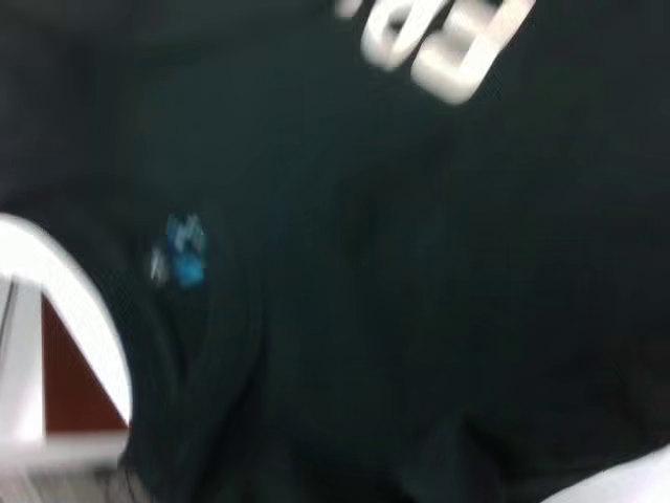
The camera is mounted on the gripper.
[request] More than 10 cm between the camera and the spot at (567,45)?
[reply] yes
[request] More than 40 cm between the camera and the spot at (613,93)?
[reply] no
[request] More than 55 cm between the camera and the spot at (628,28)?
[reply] no
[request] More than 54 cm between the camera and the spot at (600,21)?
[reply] no
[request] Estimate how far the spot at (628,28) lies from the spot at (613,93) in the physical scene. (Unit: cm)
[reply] 2.4 cm
